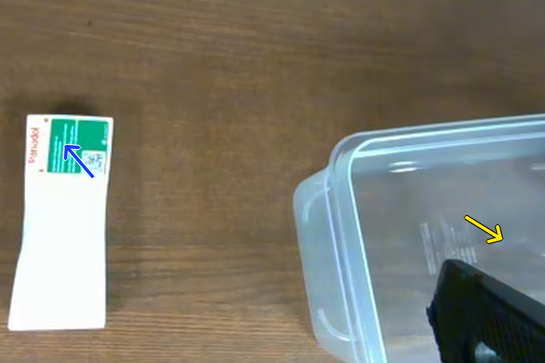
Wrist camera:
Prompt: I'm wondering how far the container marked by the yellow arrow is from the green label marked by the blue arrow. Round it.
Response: 31 centimeters

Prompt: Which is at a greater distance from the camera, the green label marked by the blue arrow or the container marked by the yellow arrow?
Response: the container

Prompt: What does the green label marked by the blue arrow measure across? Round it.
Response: 3 centimeters

